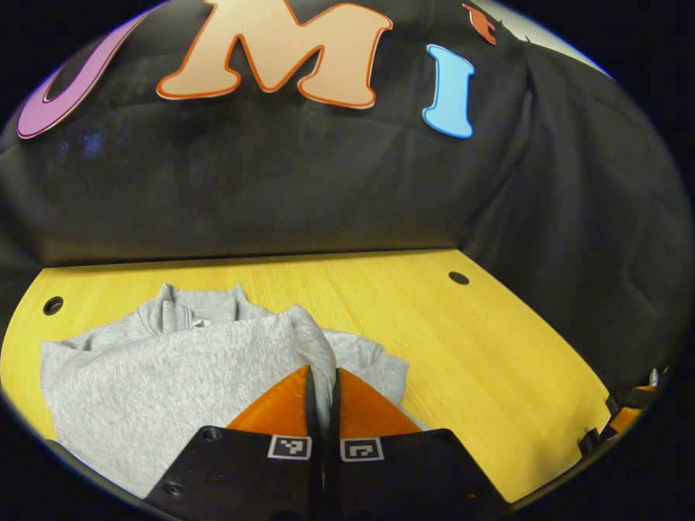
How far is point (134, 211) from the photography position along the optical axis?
28.9cm

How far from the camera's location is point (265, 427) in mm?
71

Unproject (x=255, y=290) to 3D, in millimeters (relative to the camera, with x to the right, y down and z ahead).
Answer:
(-139, 51, 354)

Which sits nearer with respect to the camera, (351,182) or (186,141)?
(186,141)

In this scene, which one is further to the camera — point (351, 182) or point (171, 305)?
point (351, 182)

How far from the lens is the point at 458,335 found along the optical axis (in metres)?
0.352

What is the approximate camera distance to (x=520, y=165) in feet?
1.757

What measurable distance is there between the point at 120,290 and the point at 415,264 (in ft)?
1.861

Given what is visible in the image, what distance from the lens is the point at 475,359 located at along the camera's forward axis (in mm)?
312

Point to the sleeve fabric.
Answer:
[313, 345]

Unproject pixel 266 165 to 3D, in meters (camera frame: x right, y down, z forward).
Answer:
(-0.124, -0.171, 0.346)

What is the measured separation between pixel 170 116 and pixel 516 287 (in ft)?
3.457

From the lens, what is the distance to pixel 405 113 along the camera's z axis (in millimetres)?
367

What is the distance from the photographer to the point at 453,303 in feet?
1.392

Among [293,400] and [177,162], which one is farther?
[177,162]

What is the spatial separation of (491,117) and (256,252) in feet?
2.122

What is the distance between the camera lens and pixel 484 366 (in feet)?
0.991

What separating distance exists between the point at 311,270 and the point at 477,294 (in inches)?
13.63
